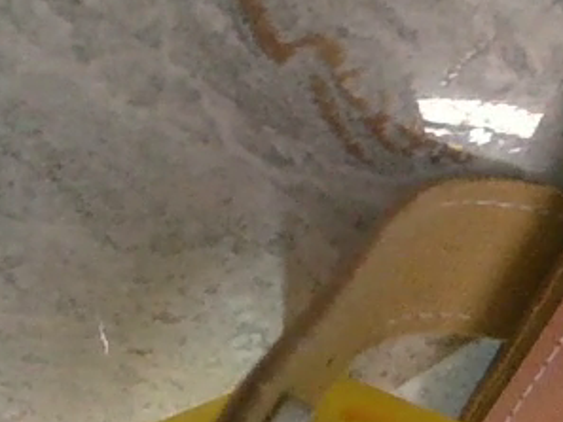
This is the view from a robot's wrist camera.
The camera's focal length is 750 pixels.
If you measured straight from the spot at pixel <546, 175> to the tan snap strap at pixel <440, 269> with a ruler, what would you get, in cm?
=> 1.5
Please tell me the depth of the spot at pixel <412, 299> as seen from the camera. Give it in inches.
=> 3.2
